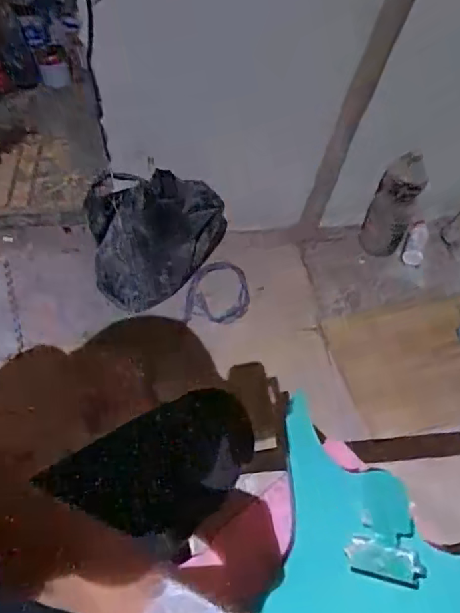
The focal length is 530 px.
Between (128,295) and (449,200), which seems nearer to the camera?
(128,295)

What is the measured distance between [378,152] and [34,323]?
0.93m

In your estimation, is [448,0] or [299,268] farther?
[299,268]

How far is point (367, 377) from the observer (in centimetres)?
124.2

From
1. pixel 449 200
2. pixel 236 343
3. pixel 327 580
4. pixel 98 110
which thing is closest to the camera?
pixel 327 580

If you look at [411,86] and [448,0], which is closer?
[448,0]

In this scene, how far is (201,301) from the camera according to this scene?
4.296ft

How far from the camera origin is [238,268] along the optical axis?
4.222 feet

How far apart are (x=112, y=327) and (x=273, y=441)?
1.461ft

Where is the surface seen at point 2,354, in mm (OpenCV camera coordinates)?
(-541, 113, 1234)

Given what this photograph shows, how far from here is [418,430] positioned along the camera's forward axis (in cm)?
117.0

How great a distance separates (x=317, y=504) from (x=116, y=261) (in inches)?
31.07

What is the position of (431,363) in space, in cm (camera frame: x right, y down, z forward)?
(46.9, 13.3, 124.2)

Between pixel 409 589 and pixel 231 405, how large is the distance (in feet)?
0.89

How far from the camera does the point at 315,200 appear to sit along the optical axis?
55.76 inches

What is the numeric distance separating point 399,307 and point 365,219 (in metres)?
0.25

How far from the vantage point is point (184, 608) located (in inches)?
9.66

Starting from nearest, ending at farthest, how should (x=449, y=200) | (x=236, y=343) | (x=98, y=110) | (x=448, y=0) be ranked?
(x=448, y=0) → (x=98, y=110) → (x=236, y=343) → (x=449, y=200)

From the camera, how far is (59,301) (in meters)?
1.27

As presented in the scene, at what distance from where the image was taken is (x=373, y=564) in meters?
0.58

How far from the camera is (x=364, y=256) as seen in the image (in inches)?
54.71

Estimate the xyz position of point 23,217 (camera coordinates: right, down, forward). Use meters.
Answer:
(-0.536, -0.230, 1.345)

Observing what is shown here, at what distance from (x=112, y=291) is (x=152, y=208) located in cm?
24.9
